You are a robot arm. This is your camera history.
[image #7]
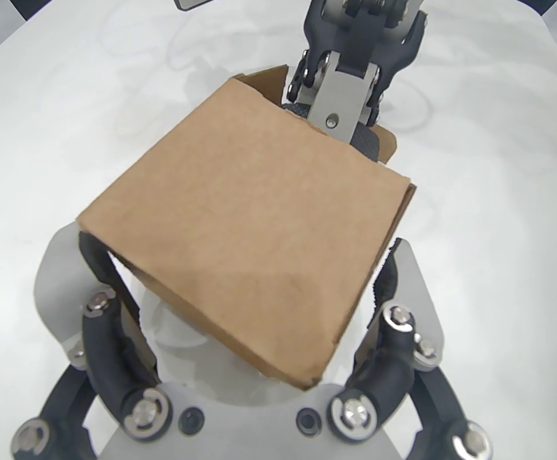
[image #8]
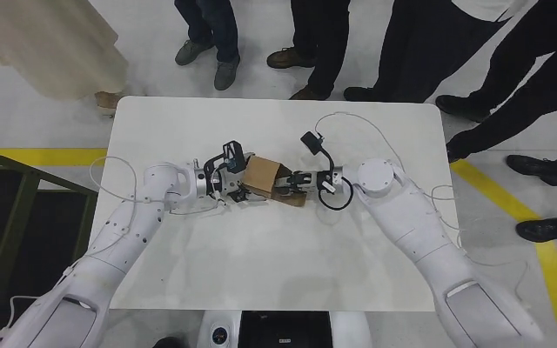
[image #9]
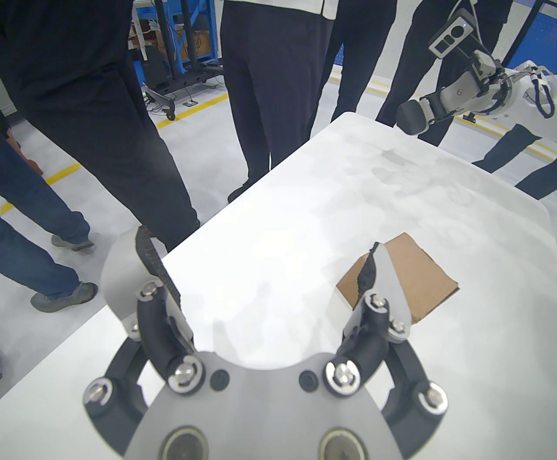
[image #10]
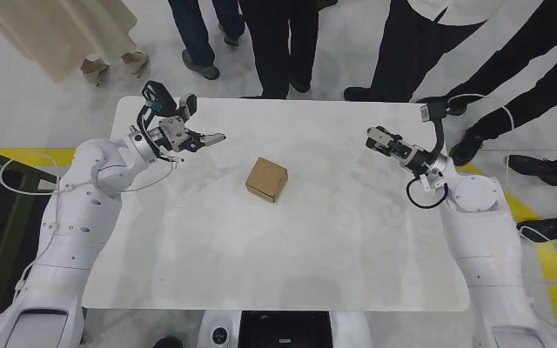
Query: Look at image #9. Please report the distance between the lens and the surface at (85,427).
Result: It's about 171 millimeters away.
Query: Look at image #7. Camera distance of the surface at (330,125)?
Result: Estimated at 116 millimeters.
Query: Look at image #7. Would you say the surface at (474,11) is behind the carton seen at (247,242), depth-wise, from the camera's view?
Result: Yes
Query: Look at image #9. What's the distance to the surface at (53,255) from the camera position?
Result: Maybe 952 millimeters.
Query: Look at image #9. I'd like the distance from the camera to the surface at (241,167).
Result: The surface at (241,167) sits about 1433 millimeters away.
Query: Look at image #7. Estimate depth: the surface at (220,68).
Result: Roughly 226 millimeters from the viewpoint.
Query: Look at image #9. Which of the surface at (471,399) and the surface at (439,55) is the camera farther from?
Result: The surface at (439,55), I'd say.
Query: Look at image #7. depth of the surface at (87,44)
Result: Roughly 215 millimeters from the viewpoint.
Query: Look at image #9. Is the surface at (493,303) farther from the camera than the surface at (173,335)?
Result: Yes
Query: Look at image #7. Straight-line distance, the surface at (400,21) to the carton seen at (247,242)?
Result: Around 104 millimeters, point to point.
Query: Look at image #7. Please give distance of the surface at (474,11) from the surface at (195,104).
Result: 416 millimeters
